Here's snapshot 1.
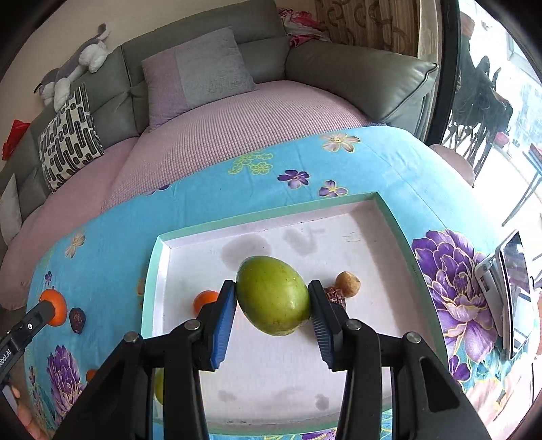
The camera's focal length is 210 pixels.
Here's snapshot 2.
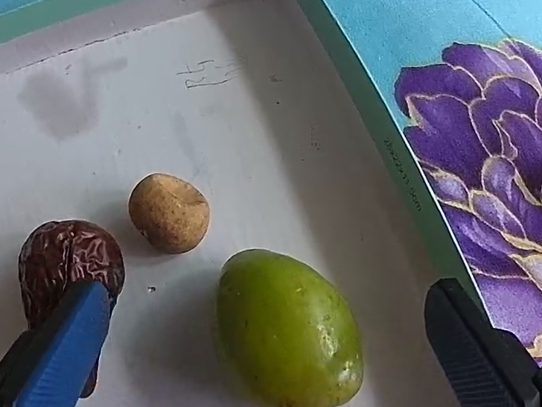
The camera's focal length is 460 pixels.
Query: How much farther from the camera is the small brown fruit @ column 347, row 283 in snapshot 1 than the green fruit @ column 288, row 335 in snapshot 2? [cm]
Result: 7.5 cm
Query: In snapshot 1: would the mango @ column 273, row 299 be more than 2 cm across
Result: yes
